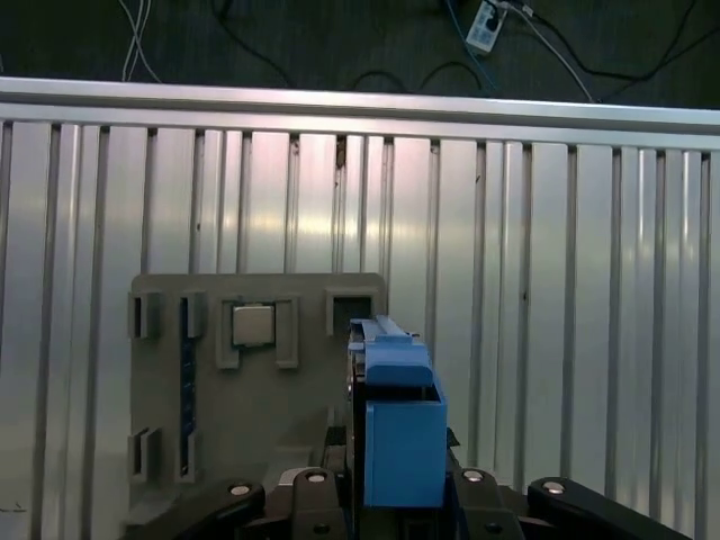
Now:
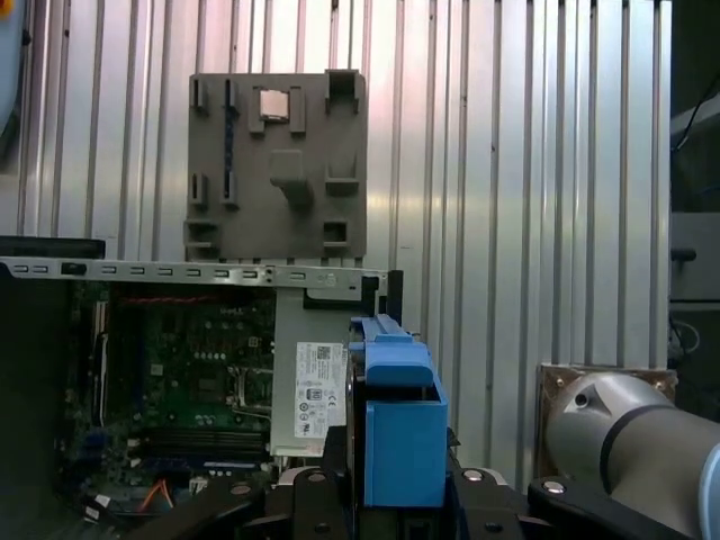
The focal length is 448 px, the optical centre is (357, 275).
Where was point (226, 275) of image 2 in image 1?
out of view
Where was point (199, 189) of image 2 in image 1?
[144, 459]
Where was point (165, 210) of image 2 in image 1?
[101, 473]
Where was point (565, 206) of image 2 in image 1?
[668, 452]
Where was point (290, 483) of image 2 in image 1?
on the gripper
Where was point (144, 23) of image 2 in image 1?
[65, 197]
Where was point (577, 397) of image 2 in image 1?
out of view
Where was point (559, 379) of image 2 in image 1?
out of view
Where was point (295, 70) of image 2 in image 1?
[283, 264]
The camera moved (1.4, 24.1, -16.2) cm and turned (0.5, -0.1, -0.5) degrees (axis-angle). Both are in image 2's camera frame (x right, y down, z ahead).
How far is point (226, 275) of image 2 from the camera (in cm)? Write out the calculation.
Same point in image 1: out of view, so can't triangulate
Depth by eye: about 35.1 cm
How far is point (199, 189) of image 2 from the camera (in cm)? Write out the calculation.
Same point in image 1: (144, 459)
Lens distortion: small
With the camera's turn undone = (144, 459) rotated by (-0.5, 0.1, 0.5) degrees = (143, 462)
Shift in y = 462 - 189 = 273 px
Pixels from centre = 462 - 275 = 187 px
Depth = (focal length * move down - pixels from centre * move ahead) / shift = (448 * 24.1 - 187 * (-16.2)) / 273 = (10796.8 - (-3029.4)) / 273 = 13826.2 / 273 = 50.6 cm
